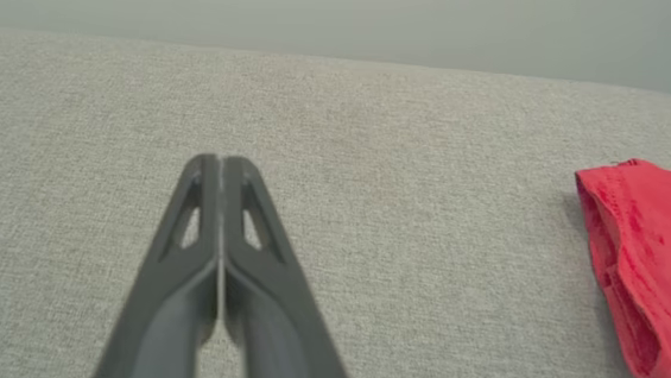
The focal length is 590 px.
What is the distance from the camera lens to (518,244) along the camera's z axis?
323 millimetres

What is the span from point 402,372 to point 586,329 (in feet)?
0.29

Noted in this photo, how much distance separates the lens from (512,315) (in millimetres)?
286

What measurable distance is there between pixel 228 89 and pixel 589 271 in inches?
9.08

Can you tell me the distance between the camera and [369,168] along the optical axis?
34.8cm

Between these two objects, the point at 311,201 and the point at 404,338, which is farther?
the point at 311,201

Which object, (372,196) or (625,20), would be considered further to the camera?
(625,20)

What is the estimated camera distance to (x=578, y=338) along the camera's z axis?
0.936ft

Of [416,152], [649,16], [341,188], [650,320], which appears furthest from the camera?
[649,16]

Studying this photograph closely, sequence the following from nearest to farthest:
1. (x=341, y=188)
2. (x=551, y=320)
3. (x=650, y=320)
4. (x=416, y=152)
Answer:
(x=650, y=320) → (x=551, y=320) → (x=341, y=188) → (x=416, y=152)

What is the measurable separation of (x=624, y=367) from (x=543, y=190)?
110 mm

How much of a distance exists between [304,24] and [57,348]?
1.741 feet

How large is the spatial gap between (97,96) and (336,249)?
18.7 centimetres

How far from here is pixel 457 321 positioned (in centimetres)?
27.7

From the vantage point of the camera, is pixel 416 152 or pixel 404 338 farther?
pixel 416 152

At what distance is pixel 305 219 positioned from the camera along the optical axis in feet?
1.00

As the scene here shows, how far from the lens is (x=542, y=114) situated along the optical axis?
436 millimetres

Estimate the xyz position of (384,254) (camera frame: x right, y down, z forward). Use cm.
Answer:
(2.2, 3.1, 29.8)

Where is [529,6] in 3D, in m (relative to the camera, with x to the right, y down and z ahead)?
(0.207, -0.200, 0.677)

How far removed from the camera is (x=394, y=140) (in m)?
0.38

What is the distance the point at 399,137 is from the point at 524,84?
150mm

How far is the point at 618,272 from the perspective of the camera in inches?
11.63

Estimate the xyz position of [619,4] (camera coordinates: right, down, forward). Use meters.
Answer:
(0.297, -0.199, 0.678)
